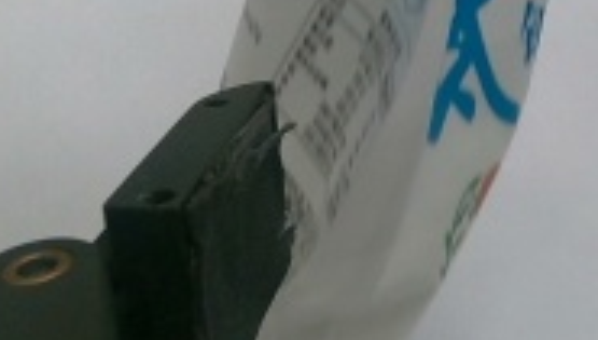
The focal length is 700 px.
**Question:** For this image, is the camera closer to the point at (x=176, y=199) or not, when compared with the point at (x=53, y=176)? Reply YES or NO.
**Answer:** YES

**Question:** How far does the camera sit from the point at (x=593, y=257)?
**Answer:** Approx. 0.233 meters

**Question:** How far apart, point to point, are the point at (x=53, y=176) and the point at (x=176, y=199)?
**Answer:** Approx. 0.153 meters

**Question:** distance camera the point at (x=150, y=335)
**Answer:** Approx. 0.081 meters

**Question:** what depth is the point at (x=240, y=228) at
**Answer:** Approx. 0.089 meters

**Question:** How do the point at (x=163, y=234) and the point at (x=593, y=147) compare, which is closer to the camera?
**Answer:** The point at (x=163, y=234)

